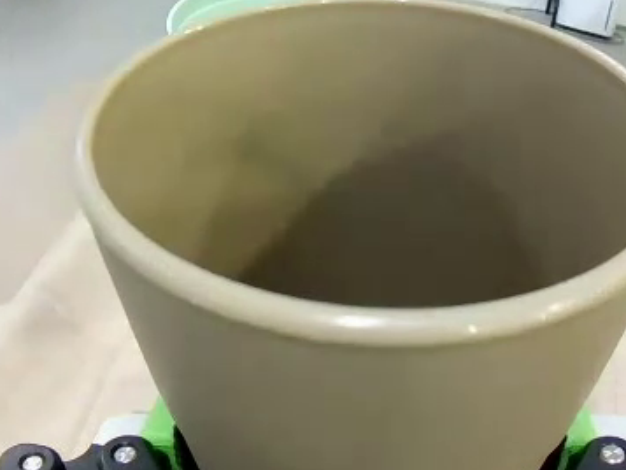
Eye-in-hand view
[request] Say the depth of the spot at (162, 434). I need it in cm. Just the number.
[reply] 10.4
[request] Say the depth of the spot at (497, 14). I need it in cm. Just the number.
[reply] 10.8
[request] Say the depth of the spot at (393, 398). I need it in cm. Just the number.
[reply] 6.1
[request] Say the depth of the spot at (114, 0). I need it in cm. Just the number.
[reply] 327.5
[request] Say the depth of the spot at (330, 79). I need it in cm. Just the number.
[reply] 12.3
